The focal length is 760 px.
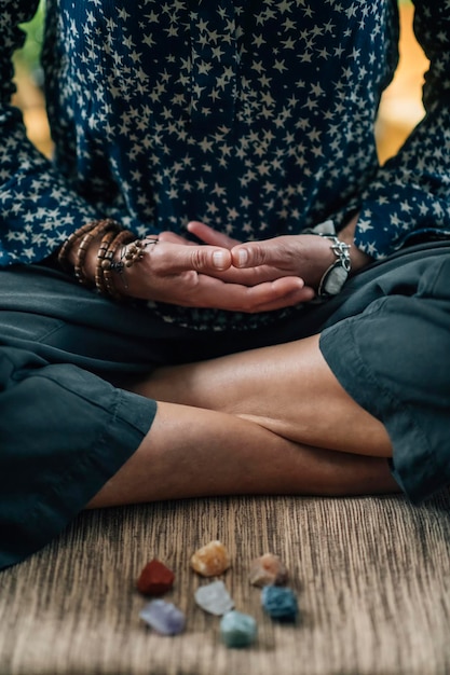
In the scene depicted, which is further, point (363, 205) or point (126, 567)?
point (363, 205)

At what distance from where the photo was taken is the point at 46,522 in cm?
81

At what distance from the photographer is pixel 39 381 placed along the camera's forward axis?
2.69ft

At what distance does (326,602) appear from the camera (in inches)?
29.4

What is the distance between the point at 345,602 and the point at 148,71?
64 centimetres

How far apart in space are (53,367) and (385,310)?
0.38 meters

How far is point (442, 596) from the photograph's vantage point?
75 cm

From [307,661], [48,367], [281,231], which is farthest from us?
[281,231]

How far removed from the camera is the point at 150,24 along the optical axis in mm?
888

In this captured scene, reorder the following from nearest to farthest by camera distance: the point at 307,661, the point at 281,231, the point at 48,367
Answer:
1. the point at 307,661
2. the point at 48,367
3. the point at 281,231

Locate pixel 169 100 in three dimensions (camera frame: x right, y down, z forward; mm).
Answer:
(-68, -291, 931)

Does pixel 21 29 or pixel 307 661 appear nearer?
pixel 307 661

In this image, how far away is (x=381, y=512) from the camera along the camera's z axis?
2.84 ft

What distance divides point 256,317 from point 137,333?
159mm

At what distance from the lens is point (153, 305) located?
990 millimetres

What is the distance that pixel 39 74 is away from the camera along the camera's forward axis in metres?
1.47

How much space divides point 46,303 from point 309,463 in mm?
376

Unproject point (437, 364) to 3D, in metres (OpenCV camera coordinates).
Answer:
(0.22, 0.03, 0.79)

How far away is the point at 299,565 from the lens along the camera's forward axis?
0.80 meters

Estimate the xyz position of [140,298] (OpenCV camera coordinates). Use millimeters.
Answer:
(-107, -50, 965)

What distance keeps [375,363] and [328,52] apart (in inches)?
15.2

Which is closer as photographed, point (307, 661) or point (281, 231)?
point (307, 661)

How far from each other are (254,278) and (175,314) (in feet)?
0.42
